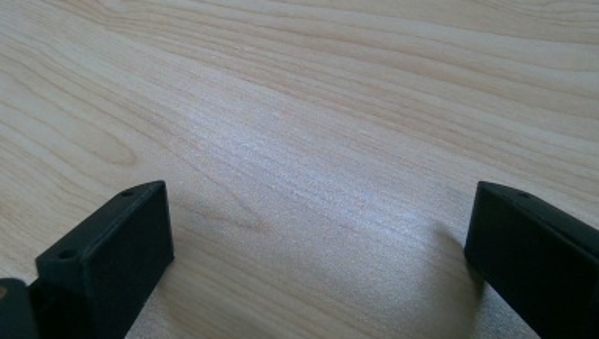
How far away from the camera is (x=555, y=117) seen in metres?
0.124

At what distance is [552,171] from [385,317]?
0.075 metres

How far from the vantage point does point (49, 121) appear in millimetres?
118

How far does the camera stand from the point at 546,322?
6.2cm

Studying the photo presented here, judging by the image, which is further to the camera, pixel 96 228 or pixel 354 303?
pixel 354 303

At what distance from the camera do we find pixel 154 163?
0.110 meters

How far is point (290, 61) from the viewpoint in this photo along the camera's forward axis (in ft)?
0.439

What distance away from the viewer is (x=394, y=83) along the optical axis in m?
0.130

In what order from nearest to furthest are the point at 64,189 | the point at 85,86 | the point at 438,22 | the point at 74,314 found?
the point at 74,314
the point at 64,189
the point at 85,86
the point at 438,22

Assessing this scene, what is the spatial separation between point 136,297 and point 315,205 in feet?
0.180

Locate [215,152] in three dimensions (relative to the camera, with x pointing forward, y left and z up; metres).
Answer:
(0.113, 0.028, 0.006)

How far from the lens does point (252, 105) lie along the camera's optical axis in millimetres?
123

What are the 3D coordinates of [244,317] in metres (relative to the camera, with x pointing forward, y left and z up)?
(0.089, 0.014, -0.039)

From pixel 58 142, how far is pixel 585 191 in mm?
174

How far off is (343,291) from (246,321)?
0.027 meters

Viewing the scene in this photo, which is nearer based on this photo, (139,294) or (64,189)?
(139,294)

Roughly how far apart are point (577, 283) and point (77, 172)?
130 mm

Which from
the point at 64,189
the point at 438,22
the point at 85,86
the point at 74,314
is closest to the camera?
the point at 74,314

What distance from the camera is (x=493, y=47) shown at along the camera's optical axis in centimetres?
14.1

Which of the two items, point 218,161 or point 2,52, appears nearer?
point 218,161

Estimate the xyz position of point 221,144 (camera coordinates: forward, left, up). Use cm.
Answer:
(11.5, 2.7, 0.8)

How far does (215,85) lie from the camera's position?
0.418ft
